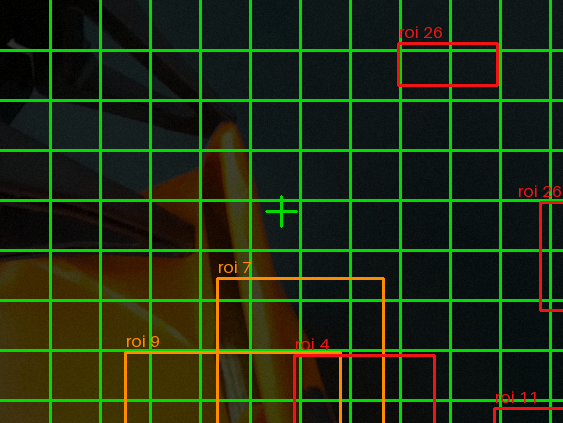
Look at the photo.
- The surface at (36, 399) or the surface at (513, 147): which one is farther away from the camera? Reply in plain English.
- The surface at (513, 147) is farther.
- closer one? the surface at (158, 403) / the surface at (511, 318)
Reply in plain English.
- Should be the surface at (158, 403).
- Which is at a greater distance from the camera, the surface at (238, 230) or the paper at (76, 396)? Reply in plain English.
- The paper at (76, 396) is more distant.
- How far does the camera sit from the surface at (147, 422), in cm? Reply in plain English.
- Approximately 10.4 cm.
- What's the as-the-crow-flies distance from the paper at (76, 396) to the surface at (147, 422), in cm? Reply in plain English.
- Somewhere around 2.1 cm.
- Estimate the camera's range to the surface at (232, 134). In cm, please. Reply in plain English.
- Approximately 9.3 cm.
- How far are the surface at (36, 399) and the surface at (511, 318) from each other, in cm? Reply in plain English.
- Around 19.9 cm, point to point.
